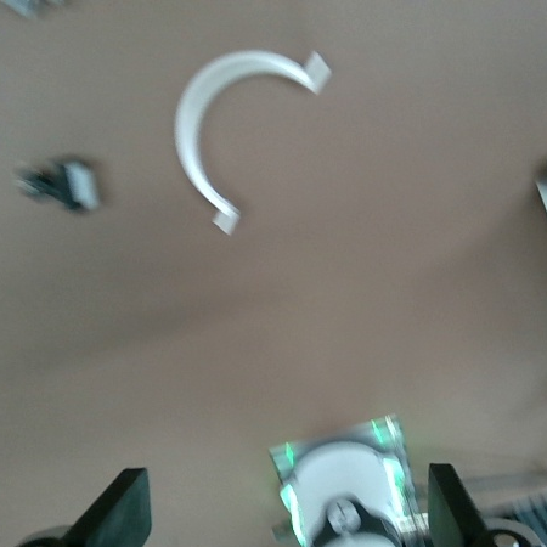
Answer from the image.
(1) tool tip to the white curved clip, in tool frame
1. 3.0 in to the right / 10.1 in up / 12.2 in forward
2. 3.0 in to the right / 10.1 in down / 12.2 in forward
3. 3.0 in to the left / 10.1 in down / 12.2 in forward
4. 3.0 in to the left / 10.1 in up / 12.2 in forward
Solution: 4. 3.0 in to the left / 10.1 in up / 12.2 in forward
